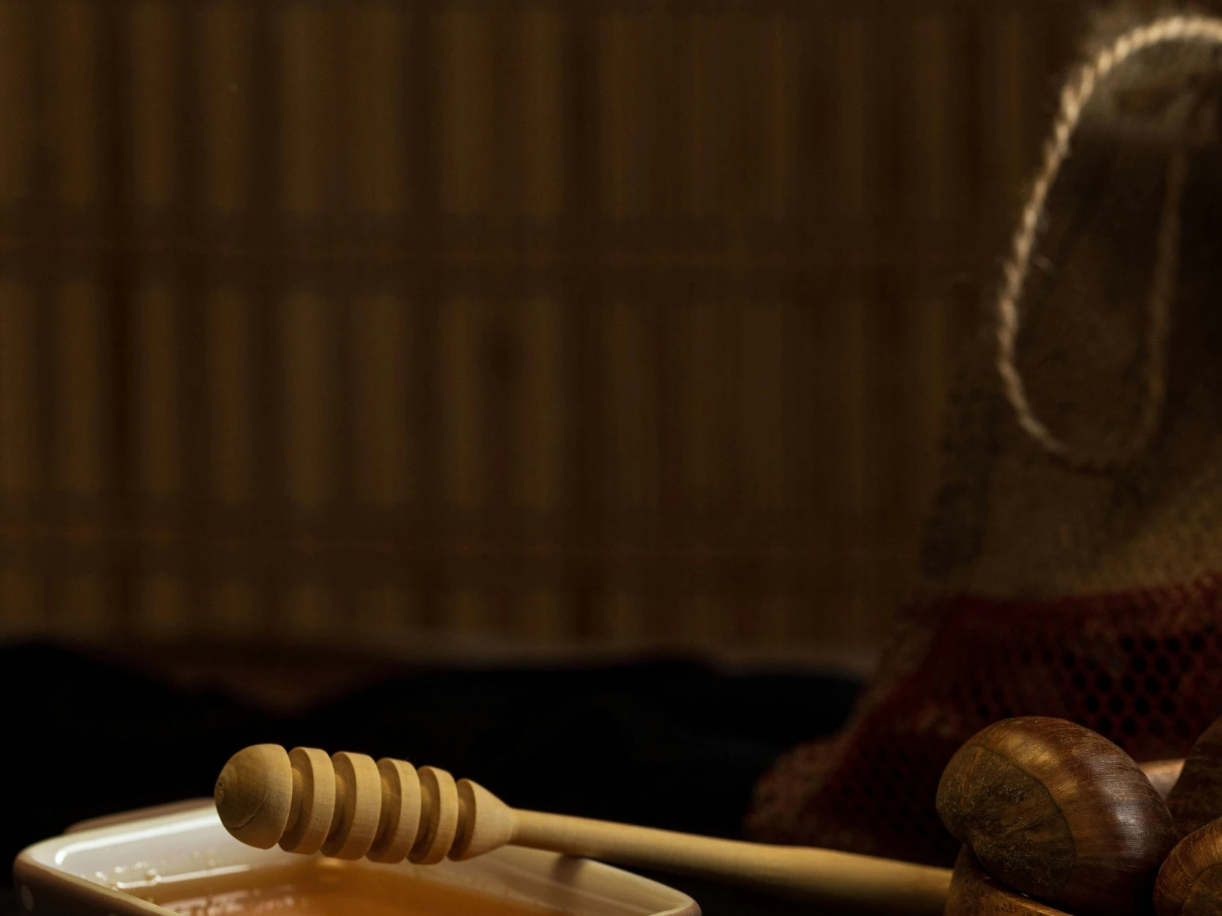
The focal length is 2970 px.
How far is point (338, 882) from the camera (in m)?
0.489
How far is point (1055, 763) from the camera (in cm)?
42.4
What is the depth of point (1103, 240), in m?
0.611
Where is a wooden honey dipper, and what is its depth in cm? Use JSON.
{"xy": [486, 822], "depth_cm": 45.6}
